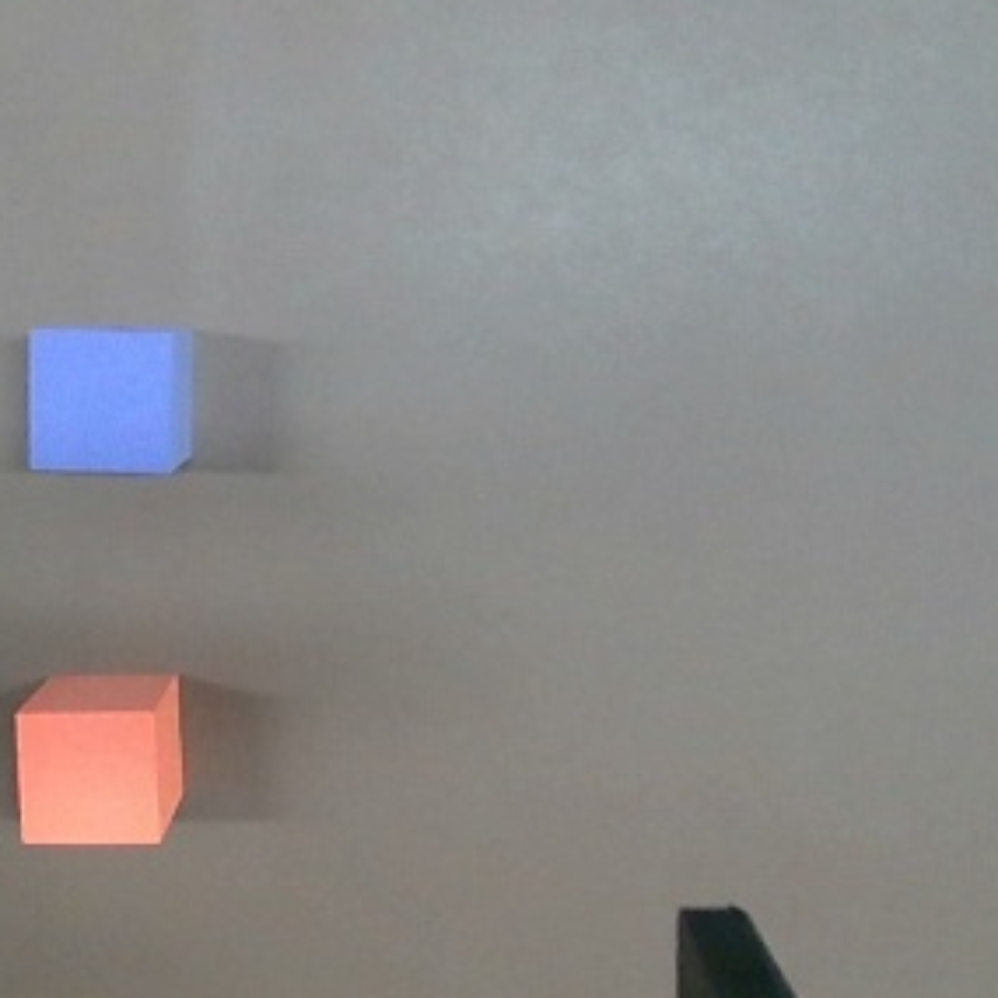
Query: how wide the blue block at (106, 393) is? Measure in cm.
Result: Just about 6.8 cm.
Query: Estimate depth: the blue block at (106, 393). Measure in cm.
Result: About 57.4 cm.
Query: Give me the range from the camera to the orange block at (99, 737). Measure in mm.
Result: Approximately 591 mm.
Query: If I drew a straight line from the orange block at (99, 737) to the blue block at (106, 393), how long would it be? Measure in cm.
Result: Looks like 15.0 cm.
